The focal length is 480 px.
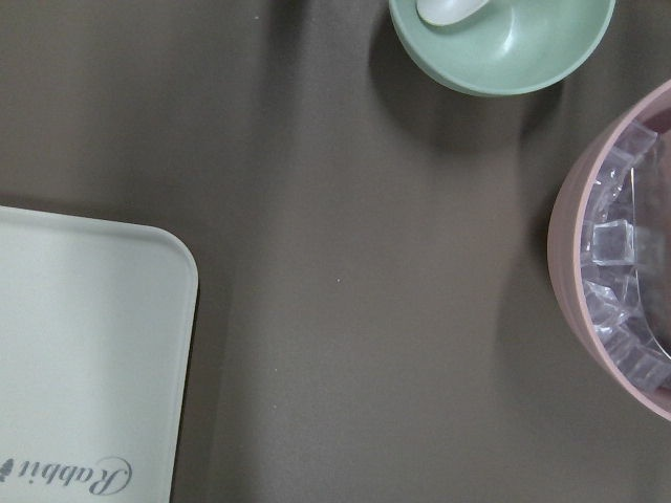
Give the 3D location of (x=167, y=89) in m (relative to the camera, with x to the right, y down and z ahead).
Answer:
(-0.114, -0.108, 0.326)

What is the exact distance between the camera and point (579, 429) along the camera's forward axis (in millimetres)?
346

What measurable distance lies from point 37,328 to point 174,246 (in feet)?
0.35

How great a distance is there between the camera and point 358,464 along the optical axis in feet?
1.11

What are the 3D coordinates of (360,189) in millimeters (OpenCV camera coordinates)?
(16, -42, 334)

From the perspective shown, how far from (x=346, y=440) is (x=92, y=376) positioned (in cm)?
17.9

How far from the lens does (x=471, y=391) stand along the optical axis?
341 millimetres

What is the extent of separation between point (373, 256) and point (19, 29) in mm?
281

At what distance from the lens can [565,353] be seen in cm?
34.4

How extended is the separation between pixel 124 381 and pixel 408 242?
0.709 ft

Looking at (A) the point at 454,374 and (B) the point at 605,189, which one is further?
(A) the point at 454,374

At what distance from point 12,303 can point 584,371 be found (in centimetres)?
39.8

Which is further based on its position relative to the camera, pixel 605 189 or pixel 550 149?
pixel 550 149

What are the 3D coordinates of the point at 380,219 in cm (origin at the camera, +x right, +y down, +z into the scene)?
(3.0, -2.1, 33.5)

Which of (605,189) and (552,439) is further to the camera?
(552,439)

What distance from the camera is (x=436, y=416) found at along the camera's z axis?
13.42 inches

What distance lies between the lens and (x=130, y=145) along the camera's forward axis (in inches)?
12.81

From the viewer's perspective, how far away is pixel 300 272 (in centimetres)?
33.3

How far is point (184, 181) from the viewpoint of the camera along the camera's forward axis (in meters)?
0.33

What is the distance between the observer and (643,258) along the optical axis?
0.916ft

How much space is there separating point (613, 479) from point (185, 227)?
0.35 meters
